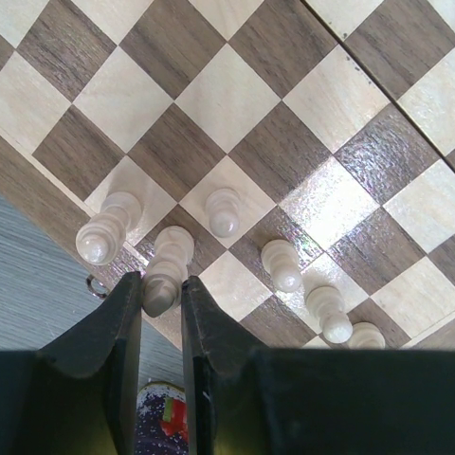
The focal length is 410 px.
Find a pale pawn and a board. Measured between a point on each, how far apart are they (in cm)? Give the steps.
Pale pawn: pixel (101, 234), depth ≈ 14.0 cm
Board: pixel (358, 109), depth ≈ 15.9 cm
Difference in the image plane ≈ 10.9 cm
Depth difference = 15.9 - 14.0 = 1.9 cm
Distance = sqrt(difference in the image plane^2 + depth difference^2) = sqrt(10.9^2 + 1.9^2) = 11.1 cm
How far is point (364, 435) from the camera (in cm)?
3.0
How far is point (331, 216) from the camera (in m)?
0.175
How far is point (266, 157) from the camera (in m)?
0.170
